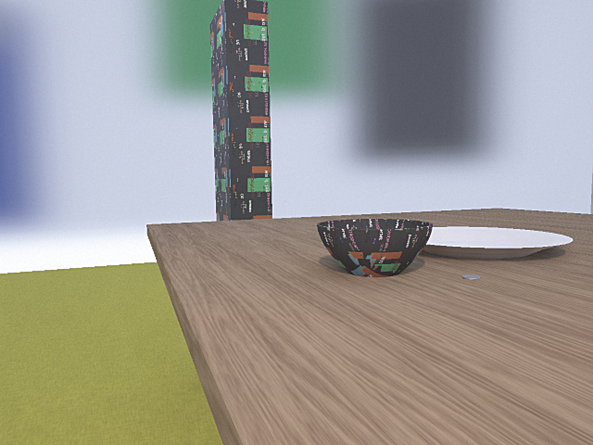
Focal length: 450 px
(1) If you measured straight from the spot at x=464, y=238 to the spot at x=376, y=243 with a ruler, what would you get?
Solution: 35 centimeters
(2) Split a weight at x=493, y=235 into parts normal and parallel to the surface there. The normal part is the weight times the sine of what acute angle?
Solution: 71°
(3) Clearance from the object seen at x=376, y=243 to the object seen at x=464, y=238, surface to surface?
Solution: 5 centimeters
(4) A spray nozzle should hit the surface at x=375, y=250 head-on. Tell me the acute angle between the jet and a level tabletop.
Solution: 29°
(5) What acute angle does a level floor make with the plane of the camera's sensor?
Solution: 85°
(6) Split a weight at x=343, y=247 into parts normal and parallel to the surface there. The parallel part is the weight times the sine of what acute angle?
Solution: 61°
